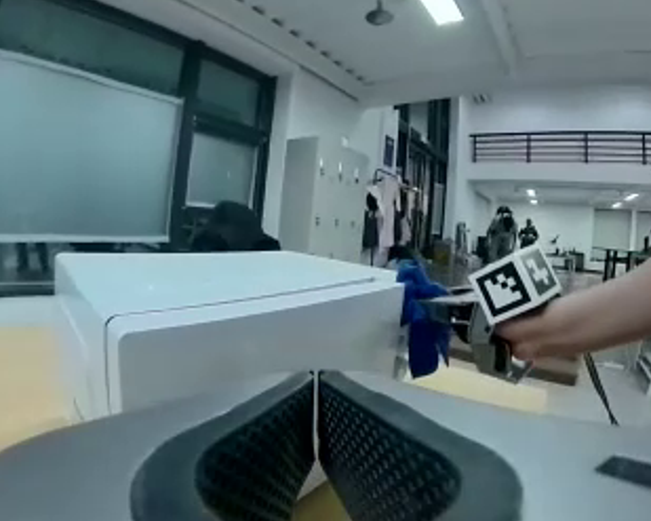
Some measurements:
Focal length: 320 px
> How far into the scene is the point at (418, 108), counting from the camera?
15.3 feet.
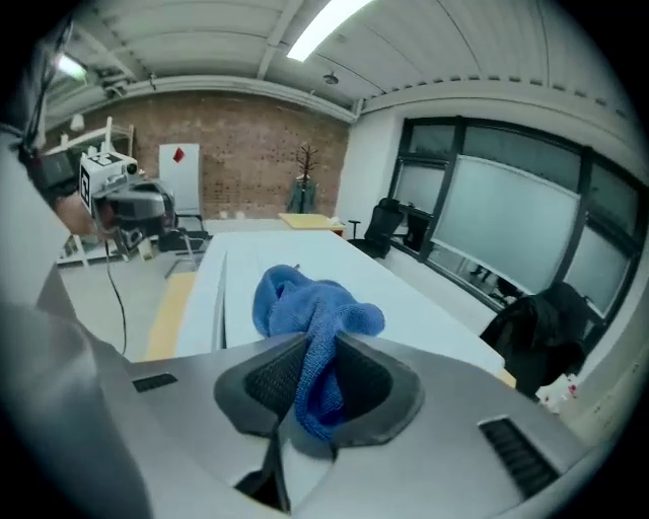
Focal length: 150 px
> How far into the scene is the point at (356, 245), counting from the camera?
7.0 feet.
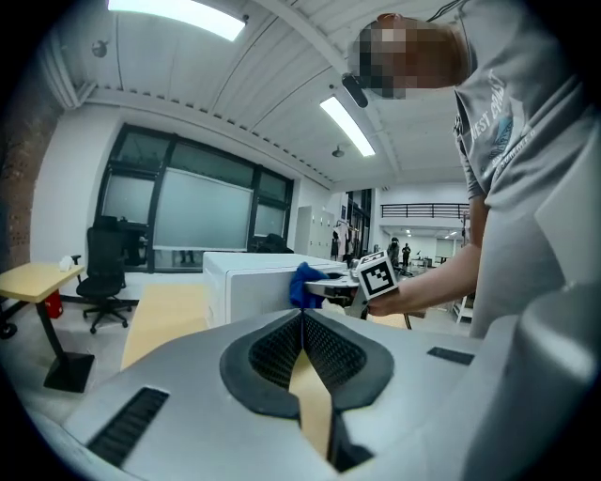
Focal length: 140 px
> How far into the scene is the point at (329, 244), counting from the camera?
11.3 feet.
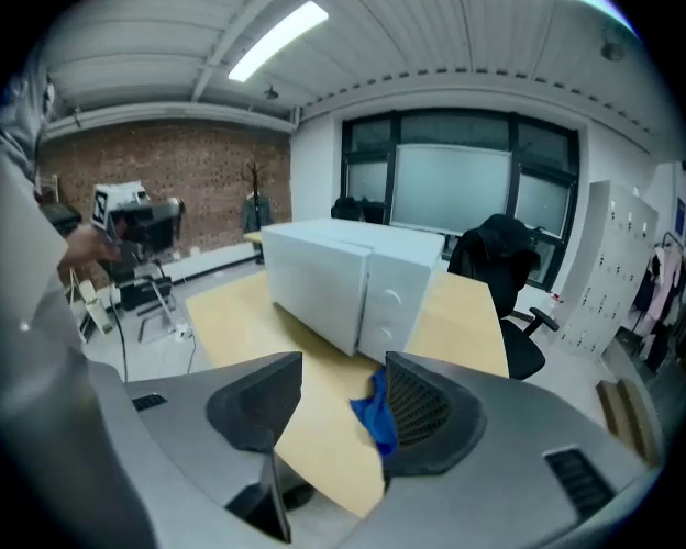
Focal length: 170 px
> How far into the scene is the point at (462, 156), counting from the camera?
5.5 feet.
